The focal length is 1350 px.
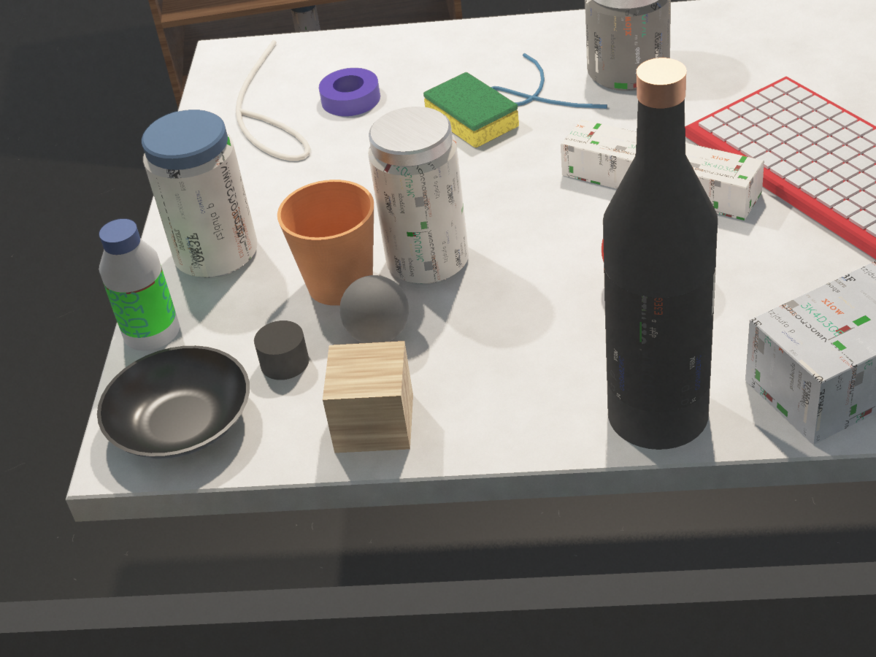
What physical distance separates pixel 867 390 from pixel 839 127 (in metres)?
0.35

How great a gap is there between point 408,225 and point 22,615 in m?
0.50

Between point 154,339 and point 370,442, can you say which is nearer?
point 370,442

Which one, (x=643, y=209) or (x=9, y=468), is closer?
(x=643, y=209)

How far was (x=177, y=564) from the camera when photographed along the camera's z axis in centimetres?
182.5

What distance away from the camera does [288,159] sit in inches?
52.00

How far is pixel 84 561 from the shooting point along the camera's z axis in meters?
1.85

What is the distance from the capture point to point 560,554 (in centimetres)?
177.2

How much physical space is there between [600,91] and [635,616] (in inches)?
30.35

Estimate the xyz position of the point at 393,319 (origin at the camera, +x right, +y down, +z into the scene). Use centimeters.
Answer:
(-3.5, -0.7, 108.3)

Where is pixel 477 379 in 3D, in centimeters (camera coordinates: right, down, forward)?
(3.2, 4.0, 107.4)

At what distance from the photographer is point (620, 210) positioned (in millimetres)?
883

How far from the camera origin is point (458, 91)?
4.383 ft

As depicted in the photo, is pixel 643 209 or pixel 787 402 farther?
pixel 787 402

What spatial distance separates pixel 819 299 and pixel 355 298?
358 mm

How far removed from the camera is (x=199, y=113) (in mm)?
1155

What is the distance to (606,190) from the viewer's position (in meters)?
1.24
